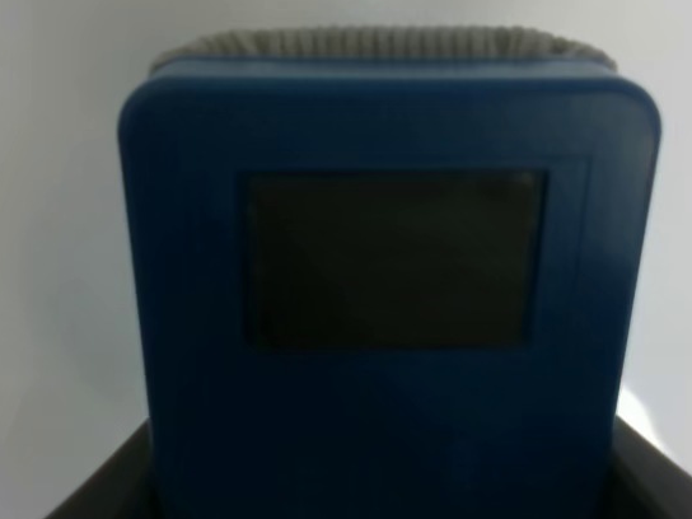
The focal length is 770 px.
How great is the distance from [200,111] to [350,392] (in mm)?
34

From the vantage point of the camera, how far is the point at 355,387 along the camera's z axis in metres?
0.09

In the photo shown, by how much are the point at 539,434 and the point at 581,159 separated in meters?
0.03

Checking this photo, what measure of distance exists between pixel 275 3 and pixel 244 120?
0.321 ft

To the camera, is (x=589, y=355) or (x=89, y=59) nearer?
(x=589, y=355)

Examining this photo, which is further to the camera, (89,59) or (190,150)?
(89,59)

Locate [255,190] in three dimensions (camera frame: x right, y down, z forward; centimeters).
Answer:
(-0.9, -0.7, 7.8)

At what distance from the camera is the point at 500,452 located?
0.288 feet

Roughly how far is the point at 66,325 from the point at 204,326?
106 mm

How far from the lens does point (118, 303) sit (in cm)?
17.6

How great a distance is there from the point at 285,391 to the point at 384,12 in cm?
10.7

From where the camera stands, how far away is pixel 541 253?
81 millimetres

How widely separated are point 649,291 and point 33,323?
0.474 feet

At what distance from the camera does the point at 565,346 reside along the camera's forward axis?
84mm

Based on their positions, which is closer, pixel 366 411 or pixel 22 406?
pixel 366 411

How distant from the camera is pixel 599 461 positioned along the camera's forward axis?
8.9 centimetres

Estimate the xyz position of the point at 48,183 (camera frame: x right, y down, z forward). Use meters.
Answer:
(-0.063, -0.016, 0.169)

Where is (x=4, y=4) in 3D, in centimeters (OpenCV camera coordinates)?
(-6.8, -5.1, 15.9)

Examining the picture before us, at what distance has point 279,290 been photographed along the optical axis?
81 mm

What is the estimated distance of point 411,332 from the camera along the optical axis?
0.08m

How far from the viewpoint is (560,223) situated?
8.0 cm
